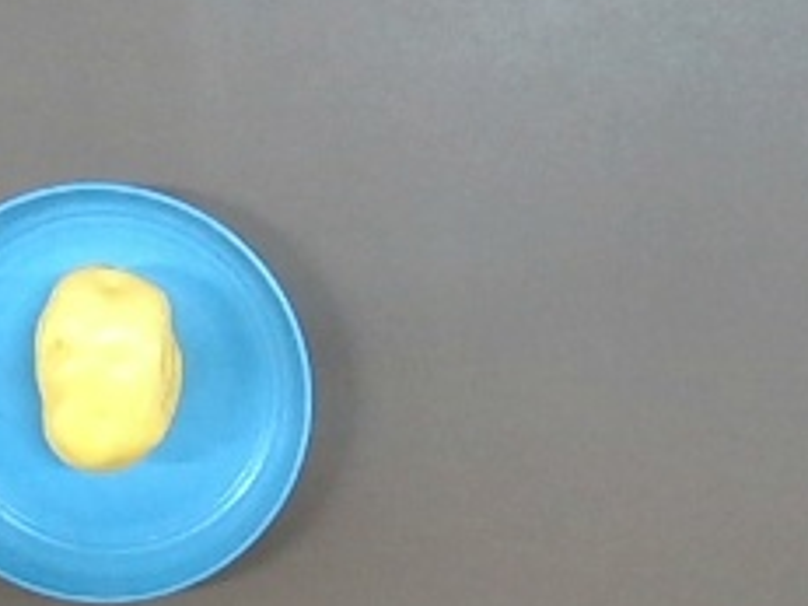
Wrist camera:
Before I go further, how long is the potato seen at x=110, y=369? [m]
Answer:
0.091 metres
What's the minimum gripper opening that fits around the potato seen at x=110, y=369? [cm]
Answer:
6.4 centimetres
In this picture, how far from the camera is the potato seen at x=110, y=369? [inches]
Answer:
23.3 inches
